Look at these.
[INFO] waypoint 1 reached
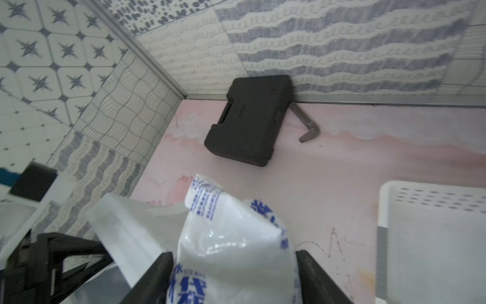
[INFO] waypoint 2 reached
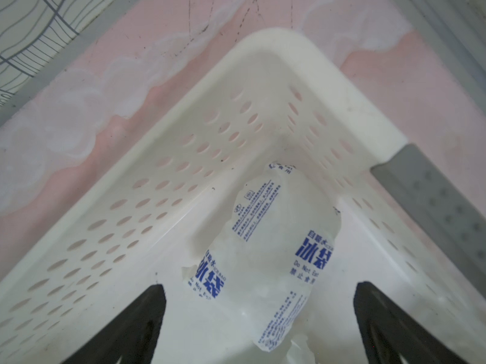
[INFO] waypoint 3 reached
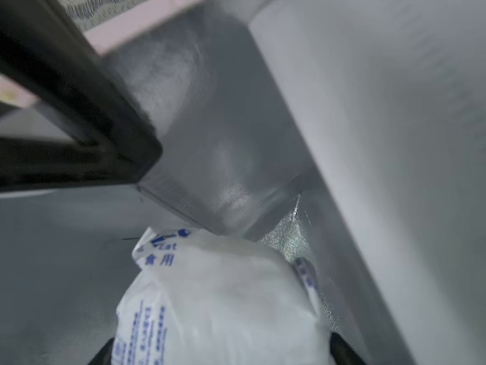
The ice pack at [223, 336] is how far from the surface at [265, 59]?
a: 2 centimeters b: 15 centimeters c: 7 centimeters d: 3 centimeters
c
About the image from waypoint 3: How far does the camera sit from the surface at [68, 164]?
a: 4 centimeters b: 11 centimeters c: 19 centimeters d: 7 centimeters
d
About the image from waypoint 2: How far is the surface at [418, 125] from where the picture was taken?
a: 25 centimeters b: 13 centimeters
b
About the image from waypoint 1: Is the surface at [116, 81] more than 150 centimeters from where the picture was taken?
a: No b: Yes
a
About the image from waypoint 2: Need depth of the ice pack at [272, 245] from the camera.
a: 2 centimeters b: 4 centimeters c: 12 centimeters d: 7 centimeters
c
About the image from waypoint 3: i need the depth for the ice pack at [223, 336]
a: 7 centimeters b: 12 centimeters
a
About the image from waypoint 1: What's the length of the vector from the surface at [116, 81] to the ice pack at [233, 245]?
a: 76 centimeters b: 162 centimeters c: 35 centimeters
a
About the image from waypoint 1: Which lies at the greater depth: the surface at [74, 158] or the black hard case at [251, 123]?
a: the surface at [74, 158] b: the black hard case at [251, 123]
a
